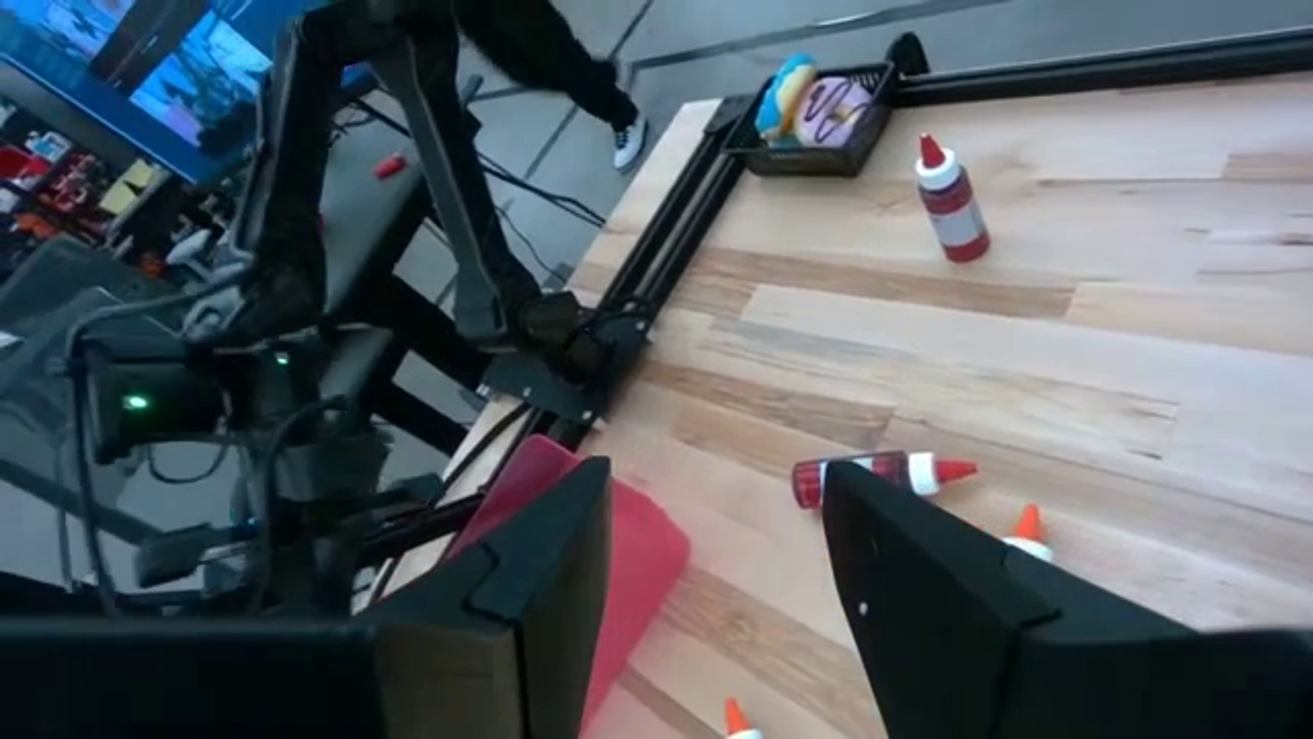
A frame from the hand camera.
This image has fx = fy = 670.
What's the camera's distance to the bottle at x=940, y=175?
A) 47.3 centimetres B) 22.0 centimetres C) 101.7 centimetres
A
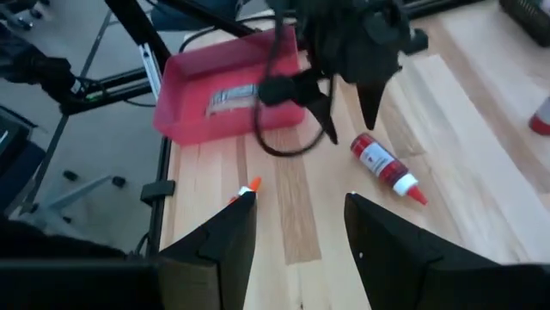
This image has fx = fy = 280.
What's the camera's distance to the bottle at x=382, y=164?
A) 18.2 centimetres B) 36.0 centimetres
B
